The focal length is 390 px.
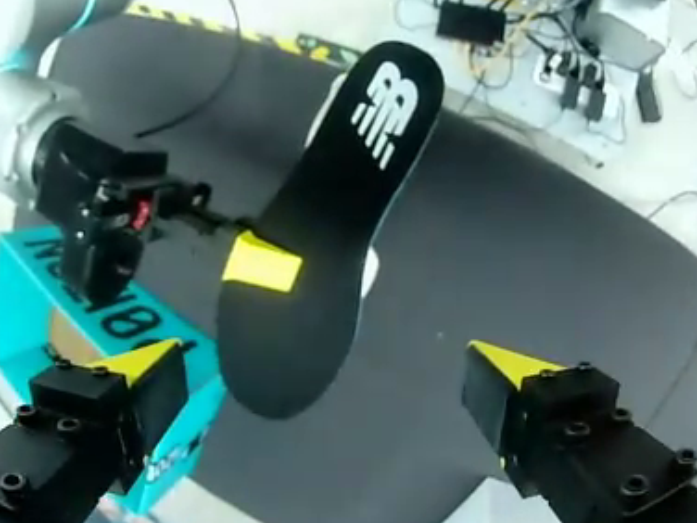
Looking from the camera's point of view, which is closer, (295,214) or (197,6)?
(295,214)

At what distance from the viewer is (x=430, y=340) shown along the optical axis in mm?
458

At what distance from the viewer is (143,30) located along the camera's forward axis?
1.584 feet

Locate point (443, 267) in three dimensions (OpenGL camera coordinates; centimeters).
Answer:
(10.9, -0.9, -44.1)

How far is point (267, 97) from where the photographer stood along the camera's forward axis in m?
0.454

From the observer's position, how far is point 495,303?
435mm

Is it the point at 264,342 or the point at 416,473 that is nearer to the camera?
the point at 264,342

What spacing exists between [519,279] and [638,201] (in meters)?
0.960

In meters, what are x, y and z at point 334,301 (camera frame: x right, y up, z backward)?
(-0.008, -0.024, -0.230)

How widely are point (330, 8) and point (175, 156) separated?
0.980 metres

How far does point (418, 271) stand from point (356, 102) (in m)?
0.270

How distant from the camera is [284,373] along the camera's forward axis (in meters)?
0.245

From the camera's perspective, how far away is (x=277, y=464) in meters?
0.543

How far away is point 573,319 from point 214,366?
45.5 centimetres

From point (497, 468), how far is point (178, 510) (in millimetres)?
1995

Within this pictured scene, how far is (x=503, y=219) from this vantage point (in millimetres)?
418

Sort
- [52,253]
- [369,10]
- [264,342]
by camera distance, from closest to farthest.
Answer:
[264,342], [52,253], [369,10]

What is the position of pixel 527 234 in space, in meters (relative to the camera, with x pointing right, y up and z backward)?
(0.204, 0.025, -0.415)

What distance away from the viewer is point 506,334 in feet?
1.435

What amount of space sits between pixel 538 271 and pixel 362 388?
258 mm

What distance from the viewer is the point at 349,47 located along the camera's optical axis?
1146 millimetres

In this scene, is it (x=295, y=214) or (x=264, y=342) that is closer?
(x=295, y=214)

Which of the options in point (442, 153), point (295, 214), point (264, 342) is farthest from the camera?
point (442, 153)
